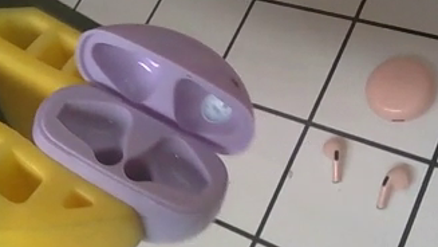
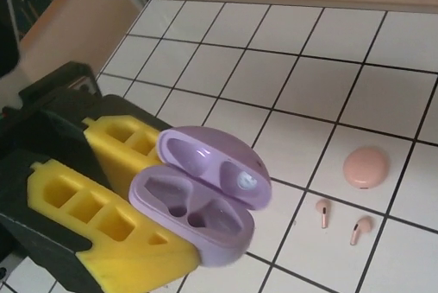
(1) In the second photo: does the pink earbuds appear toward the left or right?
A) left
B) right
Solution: B) right
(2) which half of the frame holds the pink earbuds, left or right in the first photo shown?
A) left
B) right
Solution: B) right
